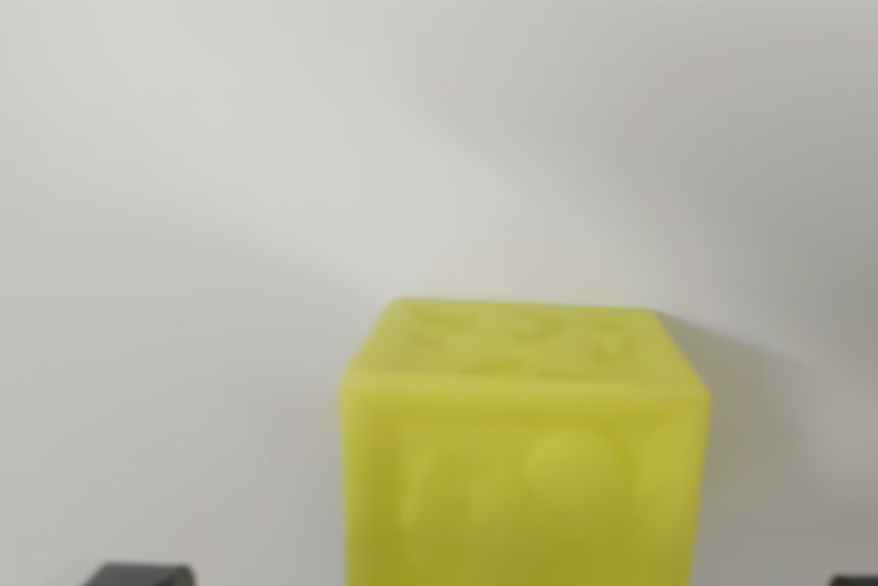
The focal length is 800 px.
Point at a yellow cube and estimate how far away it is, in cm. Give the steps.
Location: (525, 441)
Opposite edges: (346, 496), (695, 507)
Size in the image = √((695 - 346)² + (507 - 496)²) = 349 px
Real size ≈ 5.2 cm
Depth = focal length · real size / size in the image = 800 · 5.2 / 349 = 11.9 cm
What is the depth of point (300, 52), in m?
0.151
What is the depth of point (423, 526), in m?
0.123
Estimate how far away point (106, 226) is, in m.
0.160
